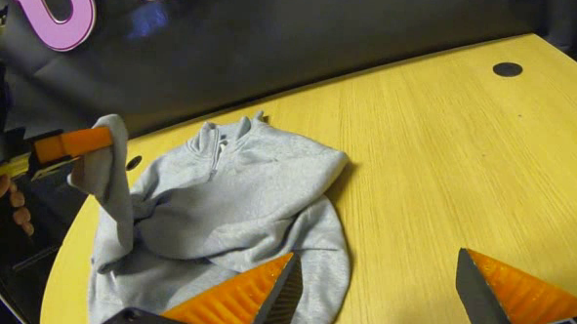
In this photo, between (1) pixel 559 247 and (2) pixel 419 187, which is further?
(2) pixel 419 187

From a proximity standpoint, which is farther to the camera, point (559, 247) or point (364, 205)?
point (364, 205)

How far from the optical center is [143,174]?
24.11 inches

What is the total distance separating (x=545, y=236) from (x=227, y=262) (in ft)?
1.144

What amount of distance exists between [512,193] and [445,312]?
17.2 centimetres

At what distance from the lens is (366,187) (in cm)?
39.7

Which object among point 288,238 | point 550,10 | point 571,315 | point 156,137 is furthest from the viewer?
point 156,137

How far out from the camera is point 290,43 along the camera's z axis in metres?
0.608

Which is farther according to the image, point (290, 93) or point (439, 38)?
point (290, 93)

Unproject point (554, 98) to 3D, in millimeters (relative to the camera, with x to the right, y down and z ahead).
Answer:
(409, -107, 350)

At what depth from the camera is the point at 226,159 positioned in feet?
1.842

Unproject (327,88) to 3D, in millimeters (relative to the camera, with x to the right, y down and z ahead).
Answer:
(81, -179, 653)

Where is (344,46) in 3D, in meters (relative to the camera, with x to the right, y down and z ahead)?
(0.106, -0.270, 0.599)

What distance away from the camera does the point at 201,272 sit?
370 mm

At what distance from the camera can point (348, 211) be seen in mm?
381

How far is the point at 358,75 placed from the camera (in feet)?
2.104

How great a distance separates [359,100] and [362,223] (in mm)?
305

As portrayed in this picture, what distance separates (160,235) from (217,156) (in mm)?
223

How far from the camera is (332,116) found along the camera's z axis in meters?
0.560

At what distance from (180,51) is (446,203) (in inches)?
24.73

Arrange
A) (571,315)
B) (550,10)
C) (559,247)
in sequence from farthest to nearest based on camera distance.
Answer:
(550,10) > (559,247) > (571,315)

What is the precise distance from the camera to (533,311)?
0.231 feet

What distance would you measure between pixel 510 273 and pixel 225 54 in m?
0.669
